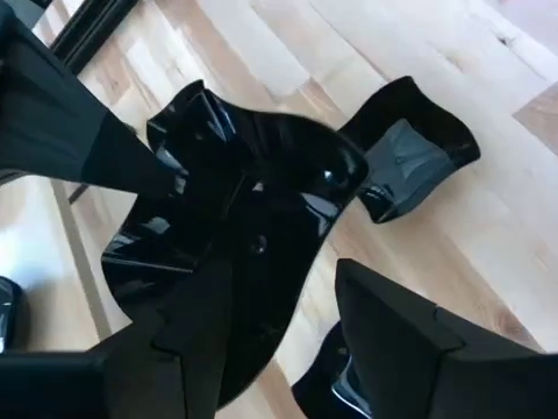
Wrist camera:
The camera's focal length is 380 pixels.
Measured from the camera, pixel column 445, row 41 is 0.31 m away.
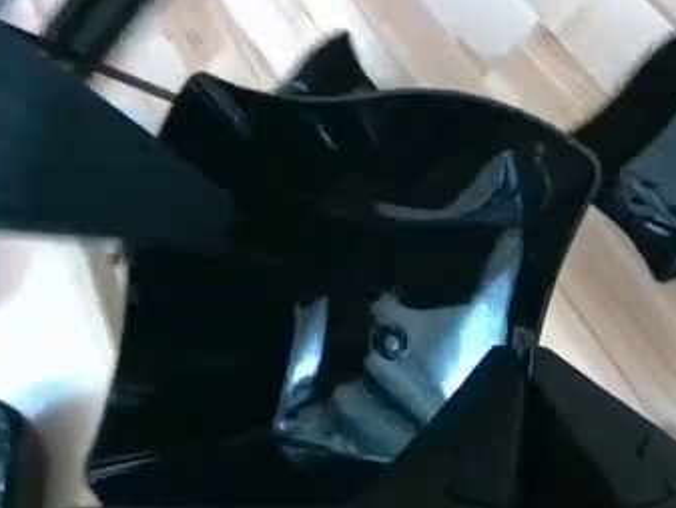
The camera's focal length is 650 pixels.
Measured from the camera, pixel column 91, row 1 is 0.60 m away.
